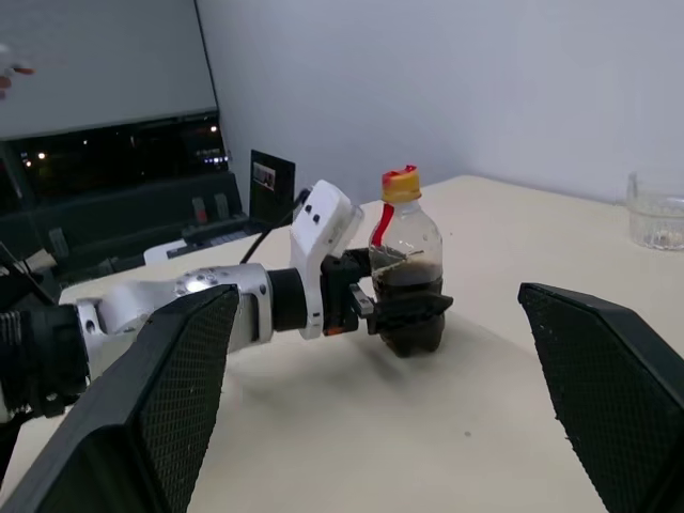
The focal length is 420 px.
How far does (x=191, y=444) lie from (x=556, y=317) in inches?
2.95

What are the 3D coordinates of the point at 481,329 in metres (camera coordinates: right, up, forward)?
(0.135, -0.066, 0.391)

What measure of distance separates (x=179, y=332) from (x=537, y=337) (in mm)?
77

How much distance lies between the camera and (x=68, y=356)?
23.9 centimetres

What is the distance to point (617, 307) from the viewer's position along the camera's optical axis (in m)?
0.075

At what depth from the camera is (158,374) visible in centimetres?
6.2

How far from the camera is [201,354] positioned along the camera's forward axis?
78 millimetres

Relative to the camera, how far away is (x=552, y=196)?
724 millimetres

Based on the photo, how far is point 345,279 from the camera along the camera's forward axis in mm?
311

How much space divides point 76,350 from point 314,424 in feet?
0.535

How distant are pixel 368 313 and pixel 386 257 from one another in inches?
1.92

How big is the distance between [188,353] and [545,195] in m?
0.782

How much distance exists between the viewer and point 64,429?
54 millimetres

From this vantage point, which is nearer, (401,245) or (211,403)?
(211,403)

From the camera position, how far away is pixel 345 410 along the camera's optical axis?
1.025 ft

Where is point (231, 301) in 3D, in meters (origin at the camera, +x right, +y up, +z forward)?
(-0.024, -0.010, 0.097)

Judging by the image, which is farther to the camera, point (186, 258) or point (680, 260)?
point (186, 258)

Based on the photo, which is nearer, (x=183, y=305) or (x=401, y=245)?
(x=183, y=305)

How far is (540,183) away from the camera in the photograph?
0.773 meters

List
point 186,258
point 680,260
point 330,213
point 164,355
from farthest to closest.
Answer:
point 186,258
point 680,260
point 330,213
point 164,355

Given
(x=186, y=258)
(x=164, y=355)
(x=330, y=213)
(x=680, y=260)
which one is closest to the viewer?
(x=164, y=355)

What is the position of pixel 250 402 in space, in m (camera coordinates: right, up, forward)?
(-0.068, -0.113, 0.331)

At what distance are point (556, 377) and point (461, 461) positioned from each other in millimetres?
205
